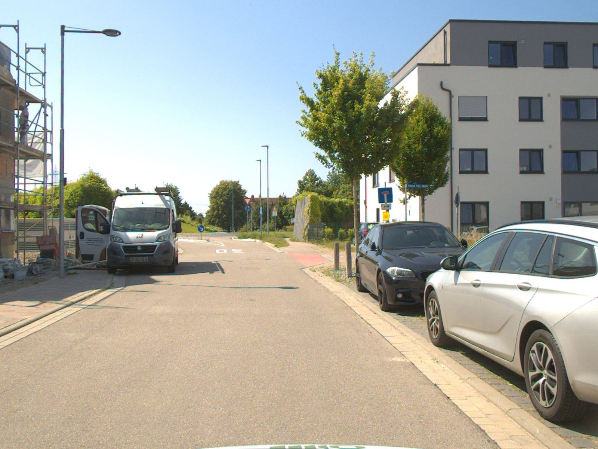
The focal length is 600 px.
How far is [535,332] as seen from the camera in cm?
500

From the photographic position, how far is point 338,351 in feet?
23.7

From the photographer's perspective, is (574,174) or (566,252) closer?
(566,252)

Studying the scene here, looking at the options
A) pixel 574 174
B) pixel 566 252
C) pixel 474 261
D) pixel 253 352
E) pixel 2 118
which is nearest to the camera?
pixel 566 252

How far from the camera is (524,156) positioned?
34847 millimetres

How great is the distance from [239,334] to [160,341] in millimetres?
1091

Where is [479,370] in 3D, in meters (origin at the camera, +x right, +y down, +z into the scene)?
(1.81, 1.40, 6.10)

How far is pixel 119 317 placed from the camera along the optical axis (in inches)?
378

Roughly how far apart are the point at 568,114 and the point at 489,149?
6997mm

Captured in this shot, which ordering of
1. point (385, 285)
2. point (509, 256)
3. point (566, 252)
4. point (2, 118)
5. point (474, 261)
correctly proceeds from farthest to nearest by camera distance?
point (2, 118) → point (385, 285) → point (474, 261) → point (509, 256) → point (566, 252)

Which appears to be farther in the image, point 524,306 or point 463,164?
point 463,164

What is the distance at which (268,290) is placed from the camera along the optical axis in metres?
13.7

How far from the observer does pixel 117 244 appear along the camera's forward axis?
18042 millimetres

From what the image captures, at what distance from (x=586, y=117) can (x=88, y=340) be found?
119ft

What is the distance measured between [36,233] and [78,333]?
66.5 ft

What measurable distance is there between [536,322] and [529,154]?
32093 mm

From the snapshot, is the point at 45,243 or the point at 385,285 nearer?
the point at 385,285

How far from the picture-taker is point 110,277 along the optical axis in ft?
55.9

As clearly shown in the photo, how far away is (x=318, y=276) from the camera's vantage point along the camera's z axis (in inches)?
696

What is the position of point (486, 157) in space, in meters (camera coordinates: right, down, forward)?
(10.64, -3.61, 34.46)

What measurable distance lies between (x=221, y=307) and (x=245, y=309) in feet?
1.66

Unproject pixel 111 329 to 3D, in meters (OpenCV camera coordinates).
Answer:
(-2.69, 1.43, 8.61)

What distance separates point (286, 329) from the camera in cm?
875
